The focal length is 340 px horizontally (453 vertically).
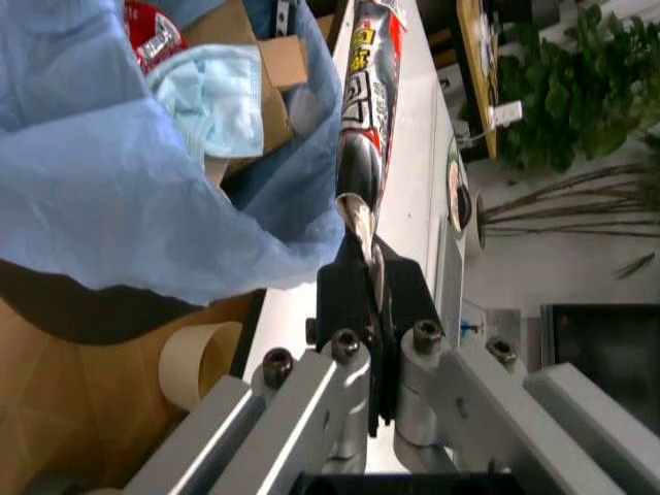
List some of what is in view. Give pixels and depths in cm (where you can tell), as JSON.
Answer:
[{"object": "wrapper", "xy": [366, 103]}, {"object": "pale-blue tissue", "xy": [223, 99], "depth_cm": 26.8}]

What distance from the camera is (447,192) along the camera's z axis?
3.344 feet

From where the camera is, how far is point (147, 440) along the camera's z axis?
1.009 m

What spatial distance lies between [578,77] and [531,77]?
0.326m

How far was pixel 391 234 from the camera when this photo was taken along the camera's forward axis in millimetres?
675

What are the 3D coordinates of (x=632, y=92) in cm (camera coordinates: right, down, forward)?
(218.7, -85.4, 237.4)

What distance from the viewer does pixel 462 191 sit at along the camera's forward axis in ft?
3.623

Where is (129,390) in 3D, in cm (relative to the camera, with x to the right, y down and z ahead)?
(-58.1, 30.6, 97.3)

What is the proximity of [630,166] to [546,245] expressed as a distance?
0.656m

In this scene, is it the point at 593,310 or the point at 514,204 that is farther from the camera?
the point at 514,204

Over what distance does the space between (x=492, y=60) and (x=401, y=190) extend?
1707mm

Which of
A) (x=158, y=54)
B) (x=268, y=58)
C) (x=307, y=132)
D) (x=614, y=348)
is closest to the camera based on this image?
(x=158, y=54)

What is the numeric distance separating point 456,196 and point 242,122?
3.127 feet

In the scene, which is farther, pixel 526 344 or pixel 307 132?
pixel 526 344

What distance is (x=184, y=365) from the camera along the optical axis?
3.118ft

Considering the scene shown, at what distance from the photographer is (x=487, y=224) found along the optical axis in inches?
111.85

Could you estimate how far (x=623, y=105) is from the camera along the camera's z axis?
92.81 inches

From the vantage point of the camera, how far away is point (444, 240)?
91.5cm
